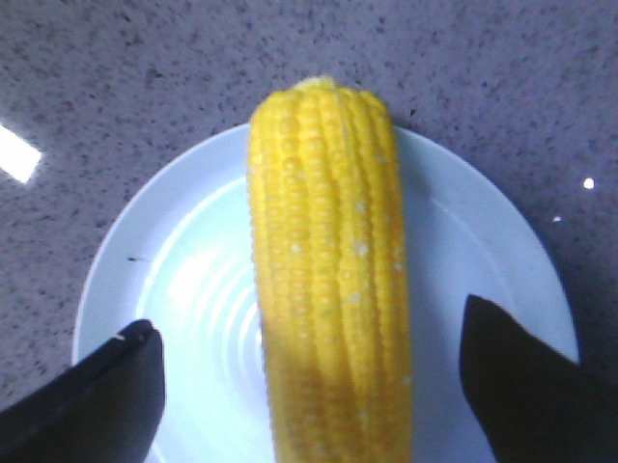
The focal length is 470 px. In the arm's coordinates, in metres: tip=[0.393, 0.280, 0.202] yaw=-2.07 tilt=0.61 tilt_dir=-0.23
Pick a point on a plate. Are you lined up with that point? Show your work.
Plate: pixel (174, 271)
Where the gripper would land if lowered vertically: (333, 346)
Error right in the picture ≈ -0.074 m
Error up in the picture ≈ 0.030 m
Picture right, in the arm's axes = (cos(yaw), sin(yaw)) = (cos(-2.07), sin(-2.07)) = (-0.479, -0.878)
Picture up, in the arm's axes = (-sin(yaw), cos(yaw)) = (0.878, -0.479)
Move = error right * picture right + error up * picture up = -0.074 * (-0.479, -0.878) + 0.030 * (0.878, -0.479) = (0.062, 0.051) m
Target = tip + move = (0.393, 0.280) + (0.062, 0.051) = (0.455, 0.331) m
Distance to move = sqrt(0.062^2 + 0.051^2) = 0.080 m
Lined up (within 0.02 m)? 0.080 >= 0.02, so no
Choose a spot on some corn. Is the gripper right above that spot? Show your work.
Corn: pixel (328, 271)
Where the gripper would land if lowered vertically: (333, 346)
Error right in the picture ≈ 0.000 m
Error up in the picture ≈ 0.021 m
Picture right, in the arm's axes = (cos(yaw), sin(yaw)) = (cos(-2.07), sin(-2.07)) = (-0.479, -0.878)
Picture up, in the arm's axes = (-sin(yaw), cos(yaw)) = (0.878, -0.479)
Move = error right * picture right + error up * picture up = 0.000 * (-0.479, -0.878) + 0.021 * (0.878, -0.479) = (0.018, -0.010) m
Target = tip + move = (0.393, 0.280) + (0.018, -0.010) = (0.411, 0.270) m
Distance to move = sqrt(0.018^2 + (-0.010)^2) = 0.021 m
Lined up (within 0.02 m)? 0.021 >= 0.02, so no
